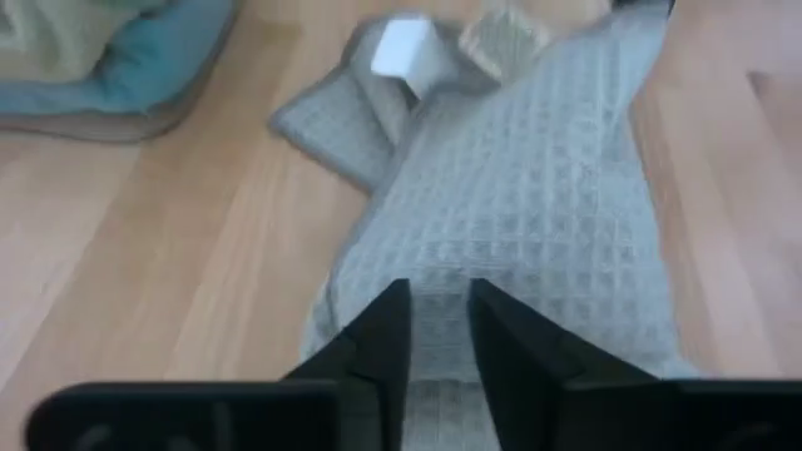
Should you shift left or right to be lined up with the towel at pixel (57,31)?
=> left
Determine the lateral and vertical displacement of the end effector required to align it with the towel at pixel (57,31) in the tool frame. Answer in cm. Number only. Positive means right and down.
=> -12.8, -7.2
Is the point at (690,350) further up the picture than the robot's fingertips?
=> no
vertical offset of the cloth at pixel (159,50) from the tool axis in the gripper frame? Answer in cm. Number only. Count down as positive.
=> -6.8
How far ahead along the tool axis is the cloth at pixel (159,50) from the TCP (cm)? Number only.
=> 8.5
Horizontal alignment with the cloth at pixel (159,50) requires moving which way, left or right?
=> left
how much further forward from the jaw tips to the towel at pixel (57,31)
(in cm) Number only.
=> 5.4
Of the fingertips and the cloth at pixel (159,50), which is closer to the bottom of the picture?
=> the fingertips
